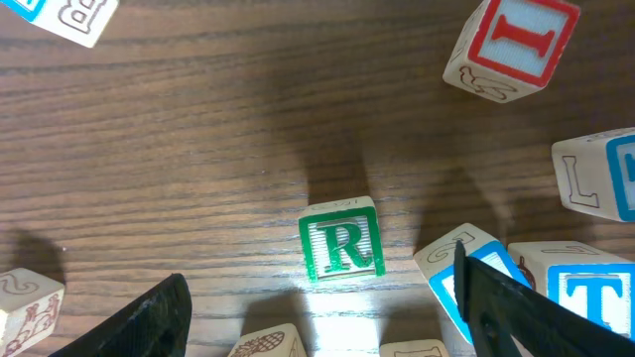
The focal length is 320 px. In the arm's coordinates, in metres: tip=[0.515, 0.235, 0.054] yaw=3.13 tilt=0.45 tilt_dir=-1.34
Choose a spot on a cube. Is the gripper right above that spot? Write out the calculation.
Cube: at (340, 237)
Where the gripper would land: (323, 268)
Error right in the image ≈ 0.007 m
Error up in the image ≈ 0.012 m
Image right, in the arm's axes = (cos(yaw), sin(yaw)) = (cos(3.13), sin(3.13)) = (-1.000, 0.012)
Image up, in the arm's axes = (-sin(yaw), cos(yaw)) = (-0.012, -1.000)
Move = error right · image right + error up · image up = 0.007 · (-1.000, 0.012) + 0.012 · (-0.012, -1.000) = (-0.007, -0.012) m
New position = tip + move = (0.515, 0.235) + (-0.007, -0.012) = (0.508, 0.223) m
Length of the move = √((-0.007)² + (-0.012)²) = 0.014 m
Lined up (within 0.02 m)? 0.014 < 0.02, so yes
